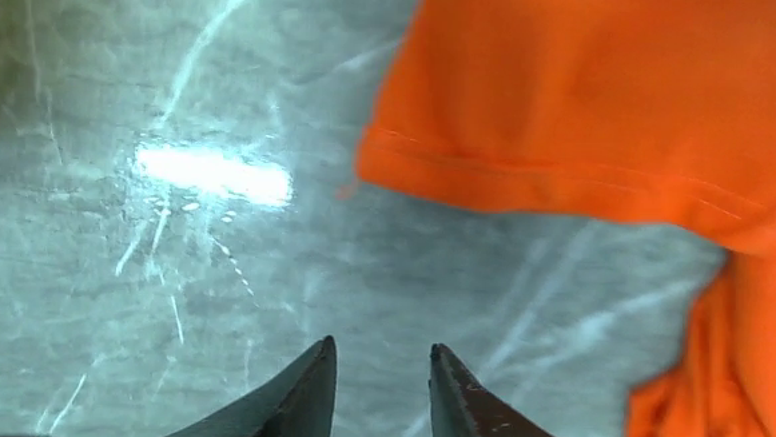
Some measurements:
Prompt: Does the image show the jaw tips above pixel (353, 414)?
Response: yes

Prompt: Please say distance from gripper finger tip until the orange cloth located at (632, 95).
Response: 10.8cm

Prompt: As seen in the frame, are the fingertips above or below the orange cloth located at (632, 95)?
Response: below

